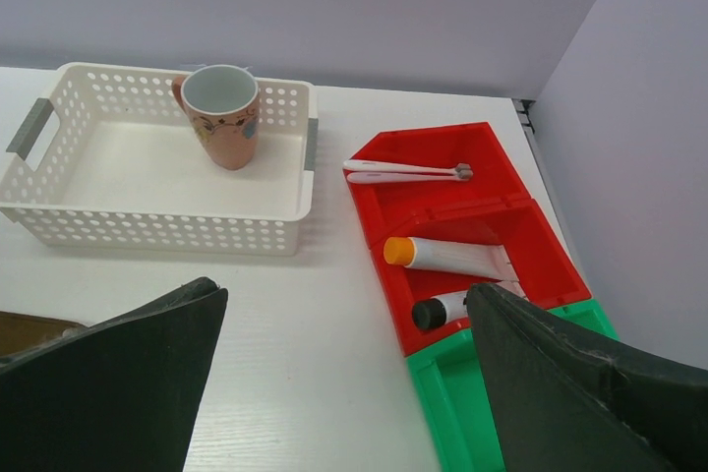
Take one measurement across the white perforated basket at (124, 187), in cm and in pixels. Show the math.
Real size ≈ 29.6 cm
Edges: (7, 149), (312, 172)
Apparent size = √((312 − 7)² + (172 − 149)²) = 306 px
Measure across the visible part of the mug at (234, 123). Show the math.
Real size ≈ 11.0 cm
Edges: (203, 68), (253, 156)
Apparent size = √((253 − 203)² + (156 − 68)²) = 101 px
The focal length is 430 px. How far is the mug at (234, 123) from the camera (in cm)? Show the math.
Depth = focal length × real size / apparent size = 430 × 11.0 / 101 = 46.8 cm
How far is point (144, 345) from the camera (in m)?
0.091
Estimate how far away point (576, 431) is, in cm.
7.9
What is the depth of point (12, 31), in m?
0.575
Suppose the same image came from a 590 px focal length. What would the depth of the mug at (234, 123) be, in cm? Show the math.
Depth = focal length × real size / apparent size = 590 × 11.0 / 101 = 64.3 cm
